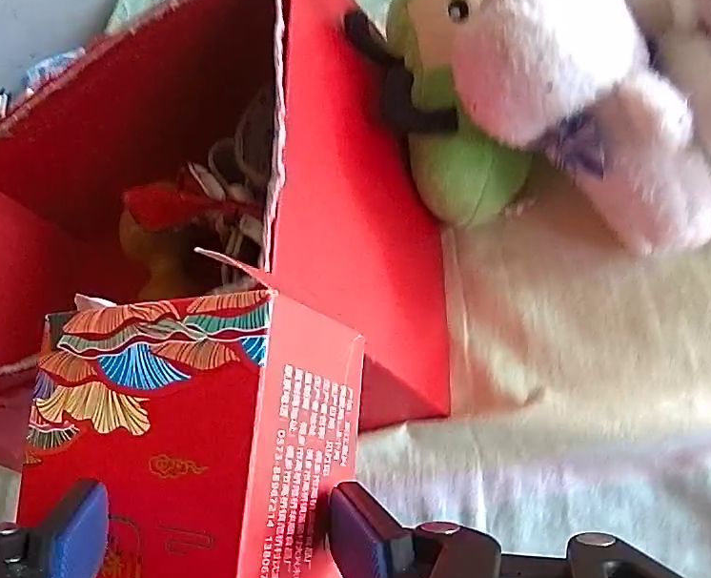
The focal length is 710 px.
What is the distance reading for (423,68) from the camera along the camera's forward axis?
0.302 m

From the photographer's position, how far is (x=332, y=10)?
0.299 metres

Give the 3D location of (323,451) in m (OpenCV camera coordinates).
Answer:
(-0.006, 0.033, 0.141)

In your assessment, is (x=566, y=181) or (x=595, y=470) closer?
(x=595, y=470)

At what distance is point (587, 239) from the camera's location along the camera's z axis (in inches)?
11.79

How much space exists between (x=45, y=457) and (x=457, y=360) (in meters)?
0.198

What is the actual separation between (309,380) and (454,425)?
0.168m

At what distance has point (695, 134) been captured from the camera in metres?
0.221

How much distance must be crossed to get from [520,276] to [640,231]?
71 mm

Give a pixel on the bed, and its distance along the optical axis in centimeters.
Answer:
(697,371), 25.0 centimeters

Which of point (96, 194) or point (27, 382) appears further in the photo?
point (96, 194)

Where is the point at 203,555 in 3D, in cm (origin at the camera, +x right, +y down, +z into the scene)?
(-2.7, 4.9, 12.1)

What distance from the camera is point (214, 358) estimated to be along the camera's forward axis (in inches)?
5.20

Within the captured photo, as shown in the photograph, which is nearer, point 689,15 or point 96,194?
point 689,15

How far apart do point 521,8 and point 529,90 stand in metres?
0.028

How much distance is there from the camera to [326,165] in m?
0.252

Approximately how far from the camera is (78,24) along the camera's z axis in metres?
0.815

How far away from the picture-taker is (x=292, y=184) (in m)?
0.228
